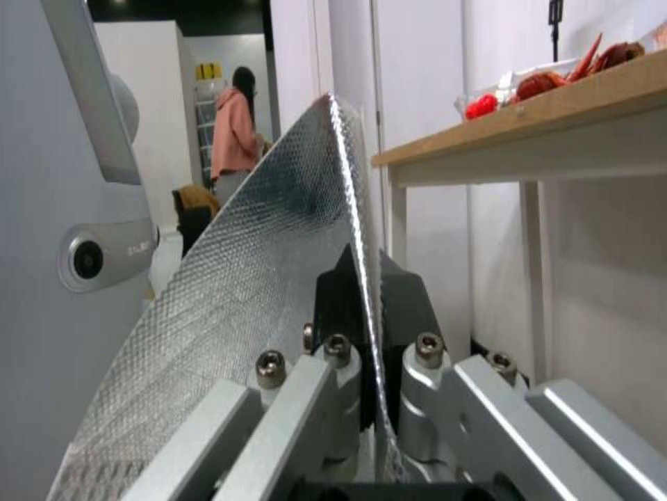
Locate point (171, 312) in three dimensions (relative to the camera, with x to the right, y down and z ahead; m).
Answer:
(-0.071, 0.019, 0.146)

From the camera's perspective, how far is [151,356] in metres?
0.14

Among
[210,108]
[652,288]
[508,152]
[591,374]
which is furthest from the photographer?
[210,108]

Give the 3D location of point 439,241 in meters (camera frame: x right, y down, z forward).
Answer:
(0.468, -0.040, 1.507)

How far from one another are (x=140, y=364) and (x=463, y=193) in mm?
1520

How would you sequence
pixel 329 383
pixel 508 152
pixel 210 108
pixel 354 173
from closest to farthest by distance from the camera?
pixel 329 383
pixel 354 173
pixel 508 152
pixel 210 108

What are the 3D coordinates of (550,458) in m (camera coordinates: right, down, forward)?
(0.039, 0.028, 0.061)

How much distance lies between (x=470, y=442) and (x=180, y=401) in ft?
0.40

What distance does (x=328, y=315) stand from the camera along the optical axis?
0.343 ft

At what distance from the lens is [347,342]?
0.10 m

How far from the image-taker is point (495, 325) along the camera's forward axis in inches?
57.39

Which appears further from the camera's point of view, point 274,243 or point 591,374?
point 591,374

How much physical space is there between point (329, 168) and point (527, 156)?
0.40m

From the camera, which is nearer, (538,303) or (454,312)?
(538,303)

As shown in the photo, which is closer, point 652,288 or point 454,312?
point 652,288

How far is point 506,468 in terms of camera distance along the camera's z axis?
0.07 m

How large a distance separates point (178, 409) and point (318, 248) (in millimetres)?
82

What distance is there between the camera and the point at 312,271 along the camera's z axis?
6.48 inches

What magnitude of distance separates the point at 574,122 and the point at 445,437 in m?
0.35

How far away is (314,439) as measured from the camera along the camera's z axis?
0.08 m

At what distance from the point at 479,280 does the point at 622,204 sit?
68.3 centimetres

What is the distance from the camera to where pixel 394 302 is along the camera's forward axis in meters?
0.11

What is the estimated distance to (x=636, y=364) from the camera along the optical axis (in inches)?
35.02
